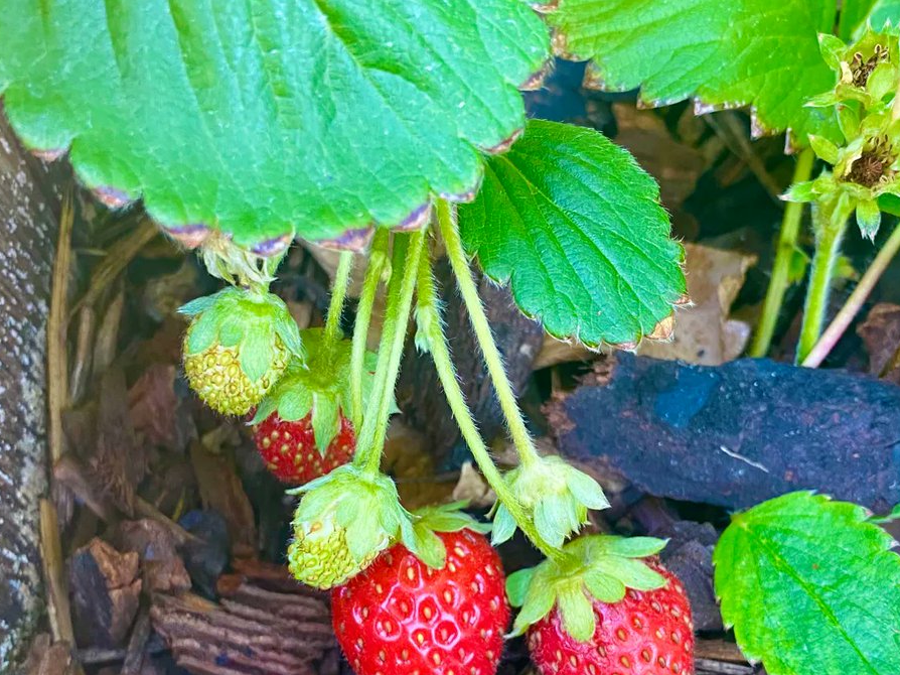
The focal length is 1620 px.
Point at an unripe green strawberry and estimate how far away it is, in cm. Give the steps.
Location: (238, 348)
Opposite edges: (209, 407), (264, 291)
Span in the image = √((264 - 209)² + (407 - 291)²) = 128 px
True span ≈ 2.0 cm
Distance = focal length × true span / span in the image = 1620 × 2.0 / 128 = 25.3 cm
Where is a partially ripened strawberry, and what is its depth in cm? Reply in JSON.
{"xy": [427, 626], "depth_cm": 25.6}
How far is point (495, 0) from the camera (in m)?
0.225
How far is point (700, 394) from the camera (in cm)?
28.7
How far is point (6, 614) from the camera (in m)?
0.264
